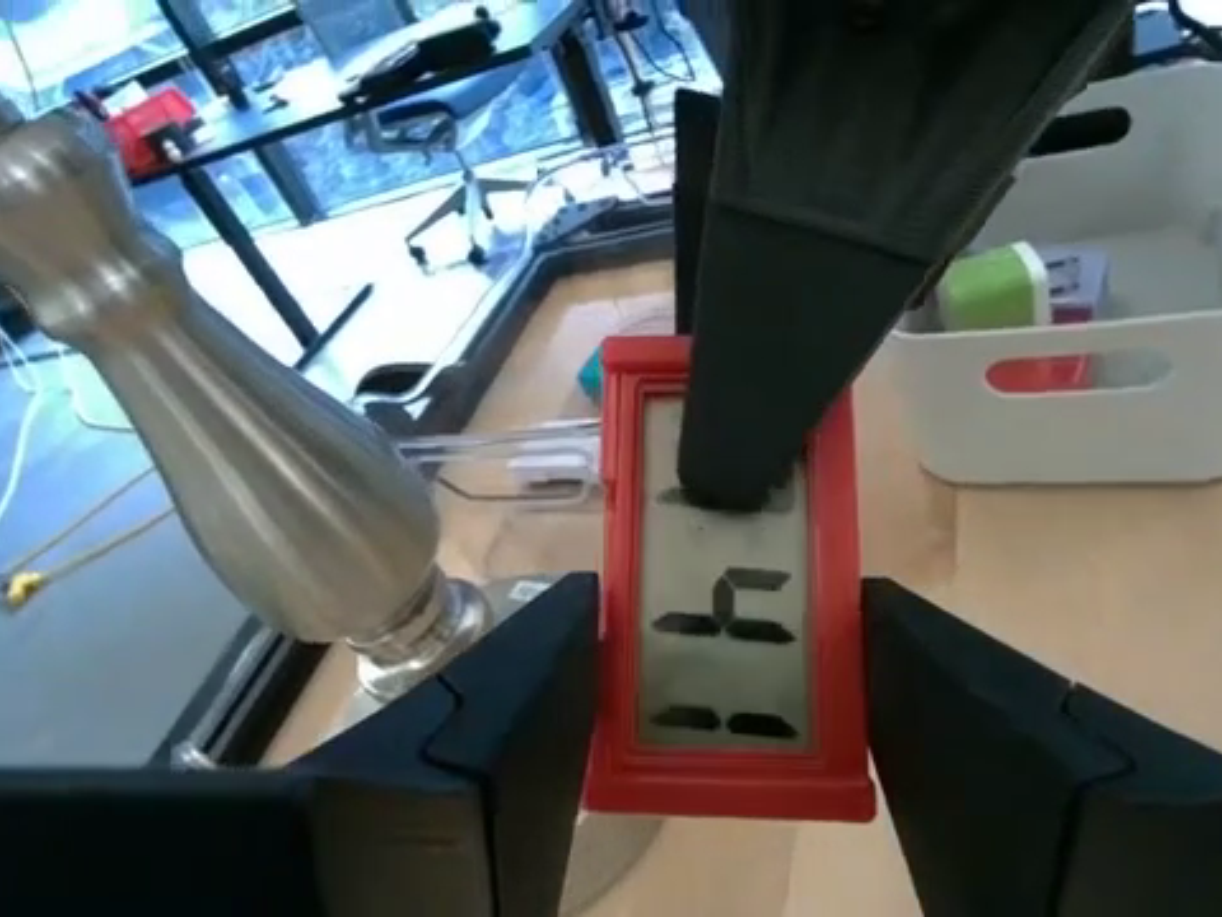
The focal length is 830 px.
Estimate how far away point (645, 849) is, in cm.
27.1
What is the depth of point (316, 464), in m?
0.207
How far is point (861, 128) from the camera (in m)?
0.095
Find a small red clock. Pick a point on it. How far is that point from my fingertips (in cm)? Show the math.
Where the fingertips would meet: pixel (722, 611), depth ~ 11.0 cm
Small red clock: pixel (731, 676), depth ~ 10.1 cm
Ahead = object depth - fingertip depth = 10.1 - 11.0 = -0.9 cm
Right of the fingertips ~ 0.0 cm
Down from the fingertips ~ 0.7 cm
Distance = sqrt(ahead**2 + right**2 + down**2) = sqrt((-0.9)**2 + 0.0**2 + 0.7**2) = 1.1 cm
